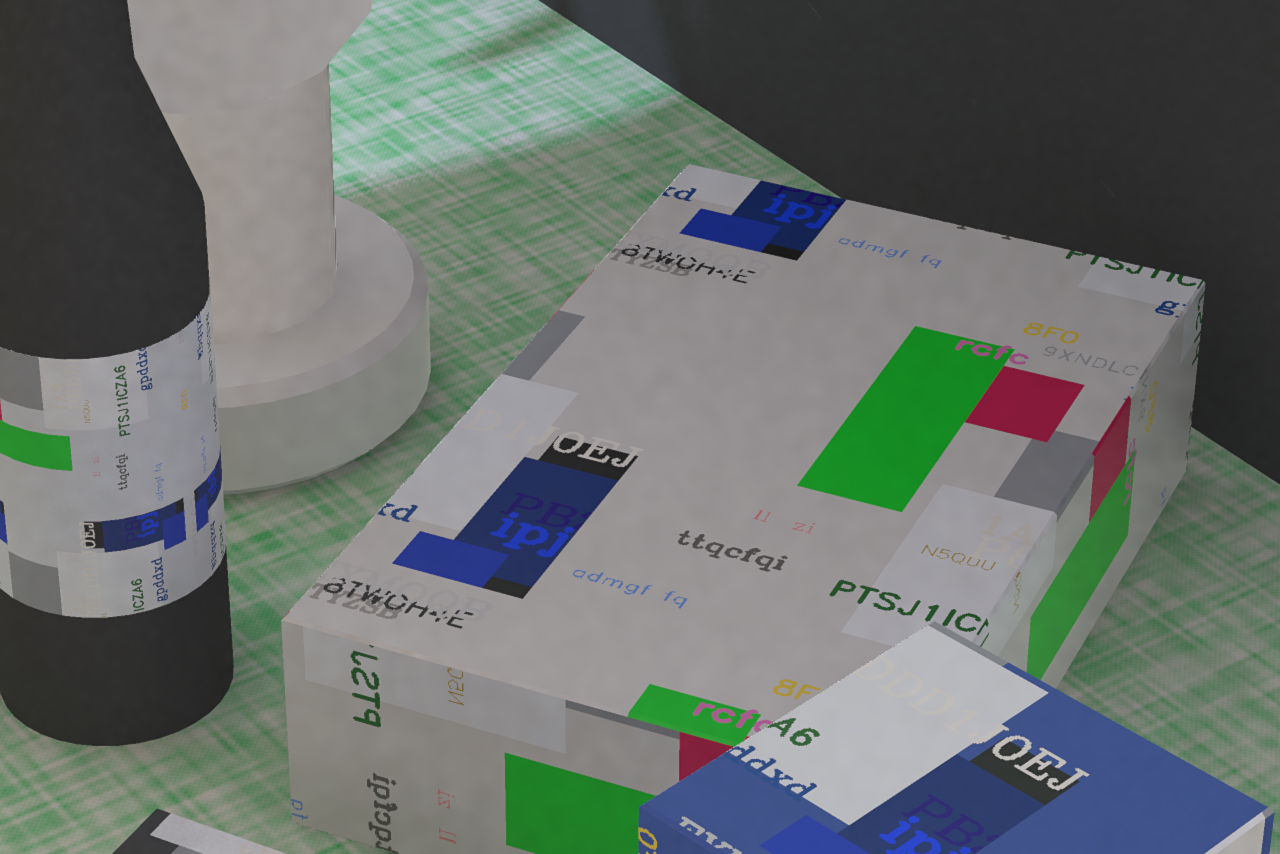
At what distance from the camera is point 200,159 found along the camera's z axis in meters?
1.044

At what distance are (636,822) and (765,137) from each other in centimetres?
38.0

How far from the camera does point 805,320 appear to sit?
1.037 meters

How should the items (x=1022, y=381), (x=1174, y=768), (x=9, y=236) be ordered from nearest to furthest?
(x=1174, y=768) → (x=9, y=236) → (x=1022, y=381)

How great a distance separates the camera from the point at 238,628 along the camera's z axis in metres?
1.026

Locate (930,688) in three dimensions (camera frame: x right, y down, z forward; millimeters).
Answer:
(50, 45, 669)

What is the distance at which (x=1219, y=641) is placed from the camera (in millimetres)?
1024

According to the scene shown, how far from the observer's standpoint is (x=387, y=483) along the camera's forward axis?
3.552 ft

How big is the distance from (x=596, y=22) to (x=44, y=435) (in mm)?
412

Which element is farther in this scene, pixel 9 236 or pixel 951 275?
pixel 951 275

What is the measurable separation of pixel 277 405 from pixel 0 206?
0.167 metres

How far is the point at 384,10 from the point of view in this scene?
1320mm

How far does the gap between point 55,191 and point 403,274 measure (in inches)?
8.52

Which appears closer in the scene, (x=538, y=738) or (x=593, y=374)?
(x=538, y=738)

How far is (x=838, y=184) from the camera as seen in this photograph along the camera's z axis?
3.985 feet

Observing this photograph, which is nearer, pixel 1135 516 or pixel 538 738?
pixel 538 738

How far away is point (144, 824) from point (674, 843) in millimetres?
293

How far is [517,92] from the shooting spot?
4.173 feet

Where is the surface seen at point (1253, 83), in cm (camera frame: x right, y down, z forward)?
(16.3, -9.1, 103.9)

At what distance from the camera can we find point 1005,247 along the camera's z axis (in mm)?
1069

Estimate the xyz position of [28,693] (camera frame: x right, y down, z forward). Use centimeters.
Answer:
(-15.3, 6.7, 98.3)

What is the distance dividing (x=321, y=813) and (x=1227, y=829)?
1.180 ft

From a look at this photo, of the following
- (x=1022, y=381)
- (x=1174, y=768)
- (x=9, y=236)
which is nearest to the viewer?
(x=1174, y=768)
